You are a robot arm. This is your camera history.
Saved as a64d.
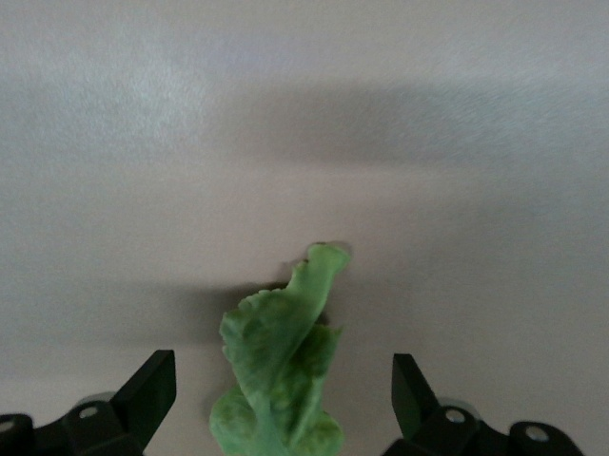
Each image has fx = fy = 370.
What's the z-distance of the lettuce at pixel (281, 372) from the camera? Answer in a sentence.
The depth at the lettuce at pixel (281, 372) is 162 mm.
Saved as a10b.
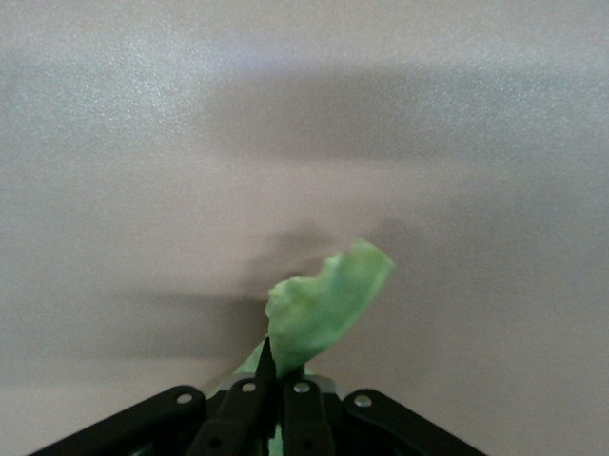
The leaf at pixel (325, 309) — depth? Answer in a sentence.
The camera sees the leaf at pixel (325, 309) at a depth of 138 mm.
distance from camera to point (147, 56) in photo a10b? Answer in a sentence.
The range from the camera to point (147, 56) in photo a10b is 131 mm.
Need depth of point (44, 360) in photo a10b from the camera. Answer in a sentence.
The distance between the lens and point (44, 360) in photo a10b is 169 mm.
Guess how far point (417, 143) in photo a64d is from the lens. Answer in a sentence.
The distance from the camera to point (417, 143) in photo a64d comes out to 165 mm.
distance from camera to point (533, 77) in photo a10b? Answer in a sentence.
The z-distance from the camera to point (533, 77) in photo a10b is 140 mm.
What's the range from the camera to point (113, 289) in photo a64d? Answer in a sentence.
Seen from the camera, point (113, 289) in photo a64d lies at a depth of 177 mm.
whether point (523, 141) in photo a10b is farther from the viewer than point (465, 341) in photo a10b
no
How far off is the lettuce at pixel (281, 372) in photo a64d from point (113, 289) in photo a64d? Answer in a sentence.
The 3D distance between point (113, 289) in photo a64d and the lettuce at pixel (281, 372) in photo a64d comes to 90 mm.
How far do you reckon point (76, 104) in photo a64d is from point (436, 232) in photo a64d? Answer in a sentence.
The 3D distance between point (76, 104) in photo a64d and point (436, 232) in photo a64d comes to 169 mm.
